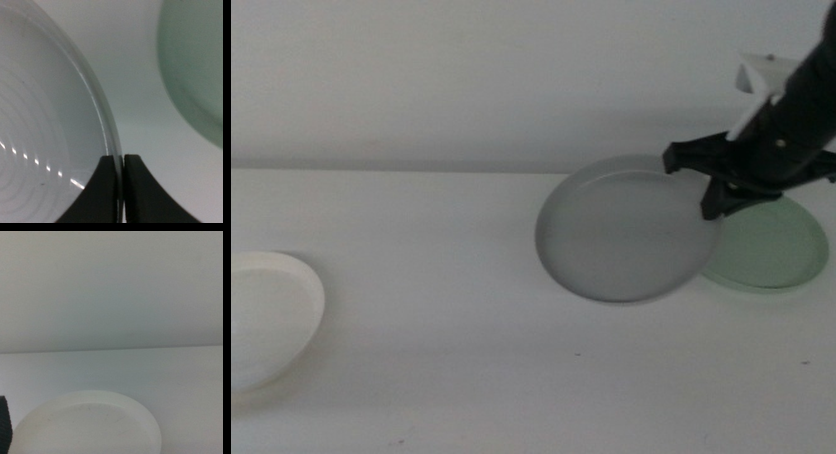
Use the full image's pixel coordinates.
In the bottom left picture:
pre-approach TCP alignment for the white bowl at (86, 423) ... 3.4 cm left; 17.5 cm down
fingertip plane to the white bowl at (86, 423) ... 21.7 cm
